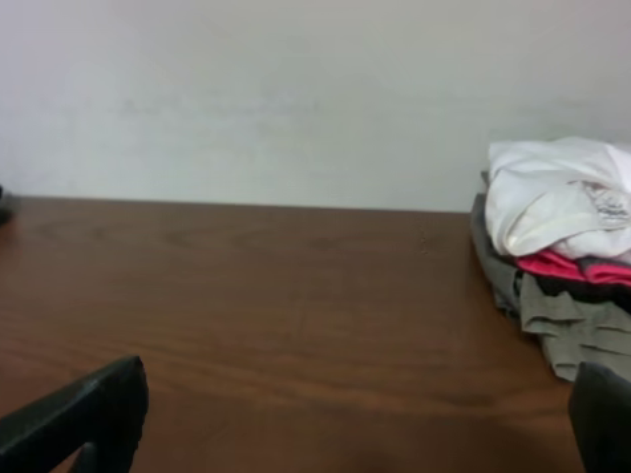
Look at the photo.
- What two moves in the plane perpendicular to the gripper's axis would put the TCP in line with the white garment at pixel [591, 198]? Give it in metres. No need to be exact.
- To line the gripper up with the white garment at pixel [591, 198] in its own frame, it should move 0.20 metres to the right and 0.05 metres down.
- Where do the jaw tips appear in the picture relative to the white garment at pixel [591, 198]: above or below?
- In the picture, the jaw tips are below the white garment at pixel [591, 198].
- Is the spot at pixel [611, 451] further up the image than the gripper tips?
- No.
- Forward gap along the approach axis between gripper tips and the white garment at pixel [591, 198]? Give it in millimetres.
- The forward offset of the white garment at pixel [591, 198] from the gripper's fingertips along the gripper's axis is 279 millimetres.
